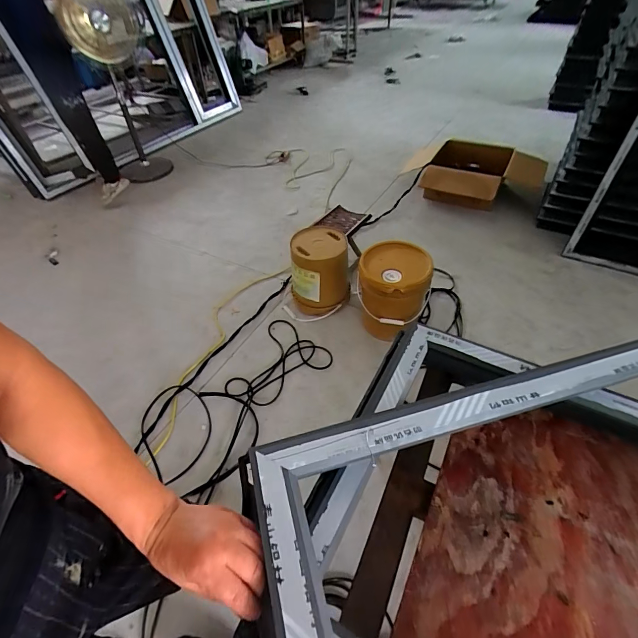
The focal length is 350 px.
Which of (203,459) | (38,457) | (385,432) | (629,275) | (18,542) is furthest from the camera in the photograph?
(629,275)

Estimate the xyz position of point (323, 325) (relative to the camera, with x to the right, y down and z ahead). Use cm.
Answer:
(2.3, 3.3, 173.6)

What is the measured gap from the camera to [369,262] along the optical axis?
5.080 feet

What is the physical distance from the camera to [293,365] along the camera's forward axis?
1625 mm

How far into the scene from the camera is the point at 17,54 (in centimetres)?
195.6

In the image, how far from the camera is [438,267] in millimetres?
2020

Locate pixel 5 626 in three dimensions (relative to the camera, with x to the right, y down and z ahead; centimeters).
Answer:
(-25.2, 24.8, 28.5)

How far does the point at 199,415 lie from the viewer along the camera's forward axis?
1457 mm

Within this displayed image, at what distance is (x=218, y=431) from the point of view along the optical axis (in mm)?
1414

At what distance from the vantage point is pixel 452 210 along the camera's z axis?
88.38 inches

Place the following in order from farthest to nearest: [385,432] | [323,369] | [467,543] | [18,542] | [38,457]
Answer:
[323,369] > [467,543] > [385,432] > [38,457] > [18,542]

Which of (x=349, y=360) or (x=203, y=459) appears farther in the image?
(x=349, y=360)

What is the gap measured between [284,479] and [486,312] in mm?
1682

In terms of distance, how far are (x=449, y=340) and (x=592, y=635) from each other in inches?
15.97

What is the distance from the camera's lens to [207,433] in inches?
55.86

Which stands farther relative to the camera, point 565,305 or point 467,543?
point 565,305

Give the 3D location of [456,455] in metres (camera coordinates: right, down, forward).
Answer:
(0.220, 0.219, 0.568)

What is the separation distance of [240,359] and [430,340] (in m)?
1.155

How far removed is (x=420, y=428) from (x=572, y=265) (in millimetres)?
2018

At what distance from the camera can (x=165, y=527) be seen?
0.362 metres

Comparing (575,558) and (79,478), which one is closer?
(79,478)

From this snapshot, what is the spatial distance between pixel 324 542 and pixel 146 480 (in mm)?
216

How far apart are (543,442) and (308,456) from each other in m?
0.406
